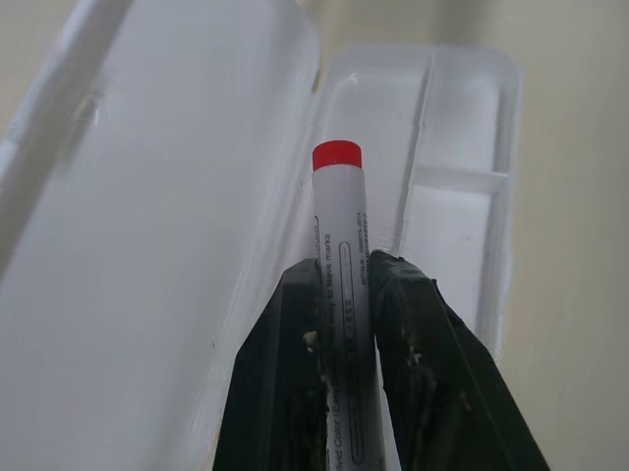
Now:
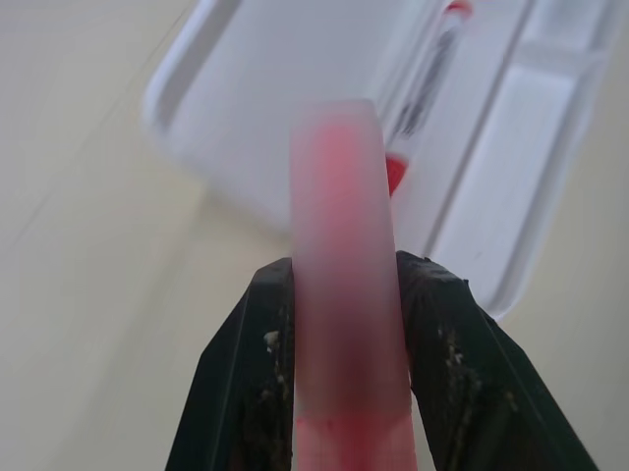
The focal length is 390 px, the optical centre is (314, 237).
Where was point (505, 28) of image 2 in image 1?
[398, 142]
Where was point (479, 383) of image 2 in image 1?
on the gripper
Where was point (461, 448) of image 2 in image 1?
on the gripper
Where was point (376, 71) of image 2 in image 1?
[253, 230]
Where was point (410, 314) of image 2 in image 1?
on the gripper
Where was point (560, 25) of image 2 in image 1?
[458, 129]
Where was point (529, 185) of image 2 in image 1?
hidden
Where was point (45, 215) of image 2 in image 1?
out of view
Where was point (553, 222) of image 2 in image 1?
hidden
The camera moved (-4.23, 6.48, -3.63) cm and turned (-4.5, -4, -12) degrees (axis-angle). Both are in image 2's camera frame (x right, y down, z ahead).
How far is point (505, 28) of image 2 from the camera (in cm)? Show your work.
Same point in image 1: (398, 142)
Lens distortion: small
Corrected for the turn = (398, 142) rotated by (4.5, 4, 12) degrees = (451, 130)
Parallax in y = 130 - 28 = 102 px
Pixels from centre = 130 - 237 = -107 px
Depth = (focal length * move down - pixels from centre * move ahead) / parallax = (390 * 6.48 - (-107) * (-3.63)) / 102 = (2527.2 - 388.41) / 102 = 2138.79 / 102 = 21.0 cm
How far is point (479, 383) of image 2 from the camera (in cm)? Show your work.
Same point in image 1: it moves with the camera, so can't triangulate
Depth: about 5.8 cm
